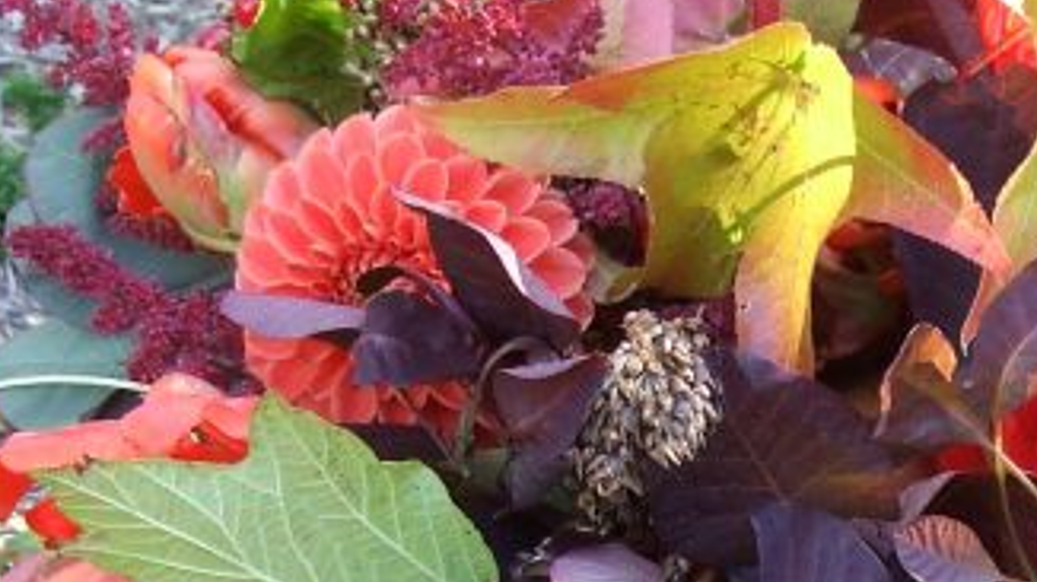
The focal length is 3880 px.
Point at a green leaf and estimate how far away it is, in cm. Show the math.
Location: (733, 166)
Edges: (427, 103), (987, 224)
Apparent size = sqrt((987 - 427)^2 + (224 - 103)^2) = 573 px
Actual size: about 11.9 cm
Depth = focal length * actual size / apparent size = 3880 * 11.9 / 573 = 80.6 cm
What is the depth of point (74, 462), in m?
0.81
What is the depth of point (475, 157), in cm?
82.4
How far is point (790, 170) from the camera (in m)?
0.81
